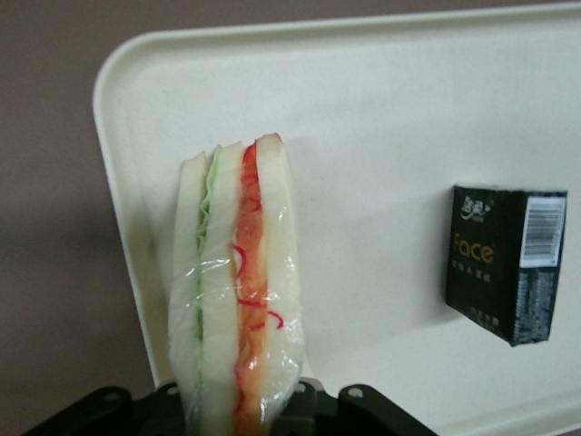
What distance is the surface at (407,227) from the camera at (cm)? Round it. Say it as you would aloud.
Twenty-one centimetres.
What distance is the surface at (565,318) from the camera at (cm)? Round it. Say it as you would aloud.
Twenty-four centimetres.
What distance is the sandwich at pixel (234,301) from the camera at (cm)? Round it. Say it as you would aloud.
Eleven centimetres.
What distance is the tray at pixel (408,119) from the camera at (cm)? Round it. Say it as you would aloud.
Twenty centimetres.
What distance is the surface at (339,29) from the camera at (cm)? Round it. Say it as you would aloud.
Eighteen centimetres.
